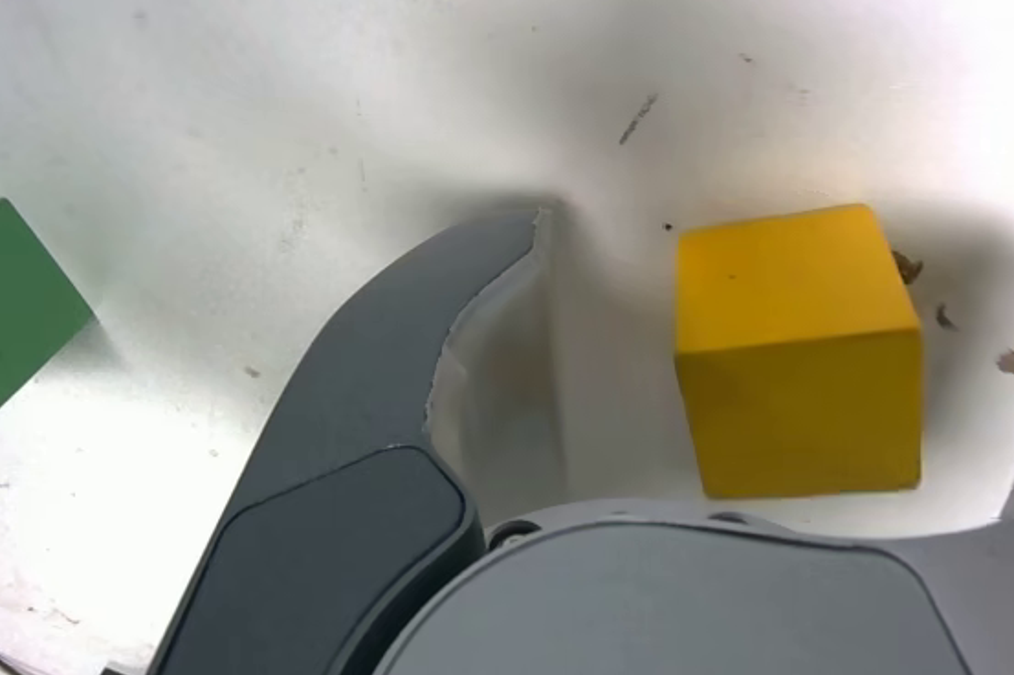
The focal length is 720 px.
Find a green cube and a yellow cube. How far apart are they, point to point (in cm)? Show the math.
Green cube: pixel (22, 310), depth ≈ 18.1 cm
Yellow cube: pixel (796, 320), depth ≈ 12.1 cm
Offset across the image ≈ 17.5 cm
Depth offset = 18.1 − 12.1 = 6.0 cm
Straight-line distance = √(offset across the image² + depth offset²) = √(17.5² + 6.0²) = 18.5 cm
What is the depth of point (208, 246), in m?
0.179
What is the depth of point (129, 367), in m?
0.212
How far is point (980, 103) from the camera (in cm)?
12.9
